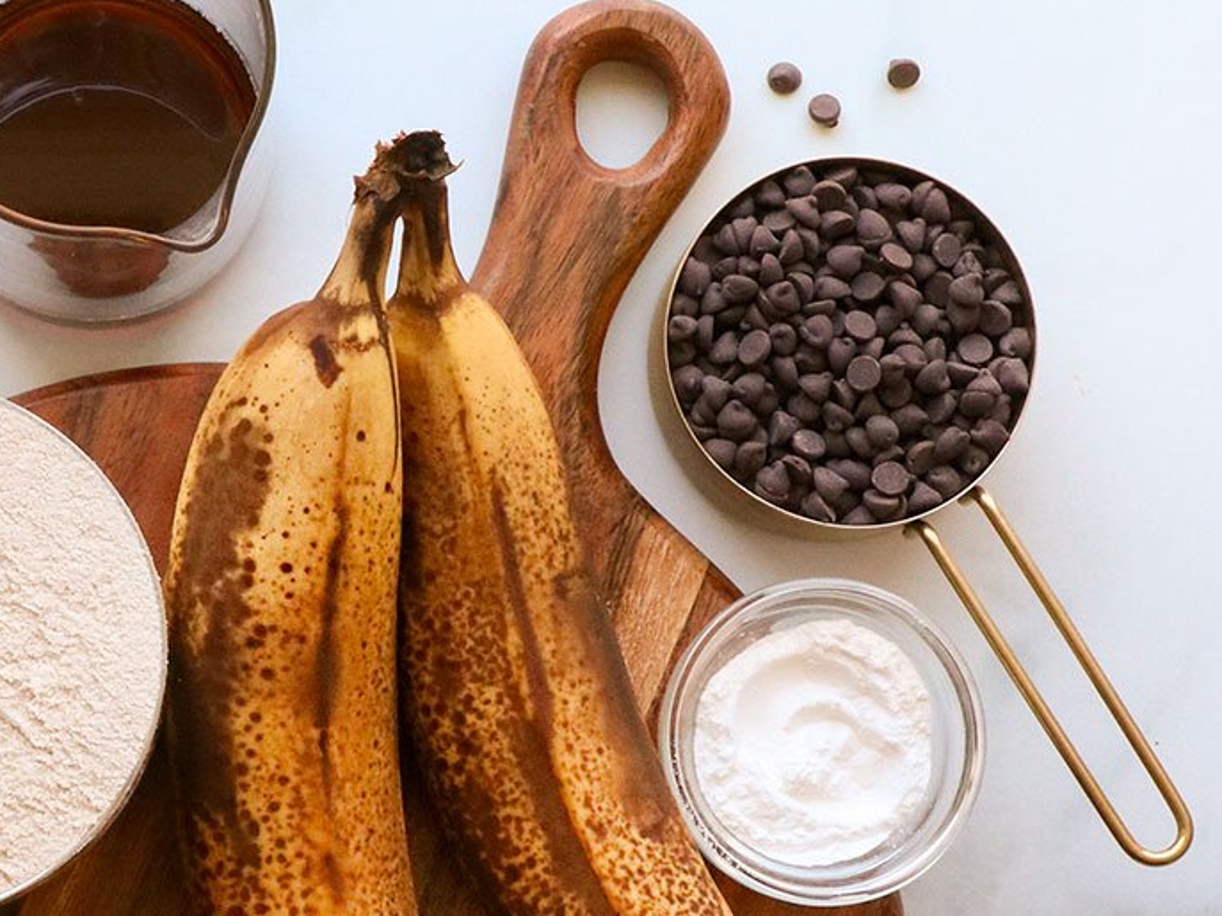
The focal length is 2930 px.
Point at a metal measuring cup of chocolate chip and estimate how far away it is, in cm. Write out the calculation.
Position in the image: (872, 392)
Edges: (747, 189), (1174, 856)
Span in pixels = sqrt((1174 - 747)^2 + (856 - 189)^2) = 792 px
True span ≈ 15.3 cm
Depth = focal length * true span / span in pixels = 2930 * 15.3 / 792 = 56.6 cm
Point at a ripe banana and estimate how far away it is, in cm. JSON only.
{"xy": [315, 765], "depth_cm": 53.0}
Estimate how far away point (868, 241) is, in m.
0.568
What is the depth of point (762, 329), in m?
0.567
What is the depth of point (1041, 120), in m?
0.603
